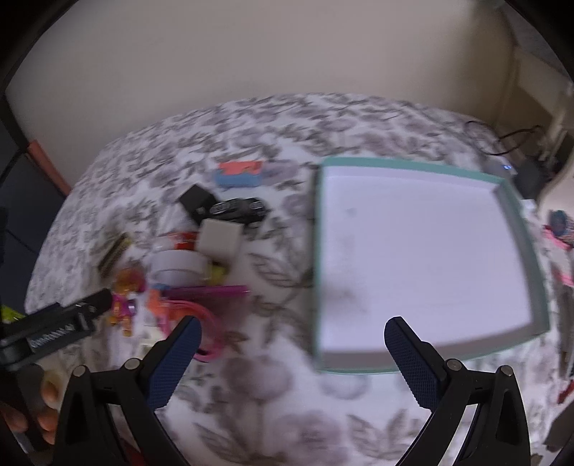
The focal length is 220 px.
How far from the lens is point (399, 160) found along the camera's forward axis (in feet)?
0.78

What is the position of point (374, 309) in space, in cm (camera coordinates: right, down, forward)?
(7.8, 5.3, 19.0)

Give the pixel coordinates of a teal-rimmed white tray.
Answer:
(523, 229)

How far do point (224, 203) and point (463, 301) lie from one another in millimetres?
289

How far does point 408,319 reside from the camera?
0.18 meters

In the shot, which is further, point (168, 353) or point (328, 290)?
point (328, 290)

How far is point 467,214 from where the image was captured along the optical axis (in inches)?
8.61

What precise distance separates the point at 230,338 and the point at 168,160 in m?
0.37

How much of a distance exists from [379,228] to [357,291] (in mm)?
76

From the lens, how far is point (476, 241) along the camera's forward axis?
0.657ft

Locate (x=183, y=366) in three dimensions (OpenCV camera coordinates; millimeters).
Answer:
(-48, 51, 81)

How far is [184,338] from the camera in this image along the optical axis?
8.5 cm

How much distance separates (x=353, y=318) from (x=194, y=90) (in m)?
0.65

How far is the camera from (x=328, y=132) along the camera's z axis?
32.5 centimetres

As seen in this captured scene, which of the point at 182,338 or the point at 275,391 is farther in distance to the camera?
the point at 275,391

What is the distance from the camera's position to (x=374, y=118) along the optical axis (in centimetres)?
33.7

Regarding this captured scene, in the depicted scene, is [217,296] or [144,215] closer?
[217,296]

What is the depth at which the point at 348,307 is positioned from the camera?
0.20 m
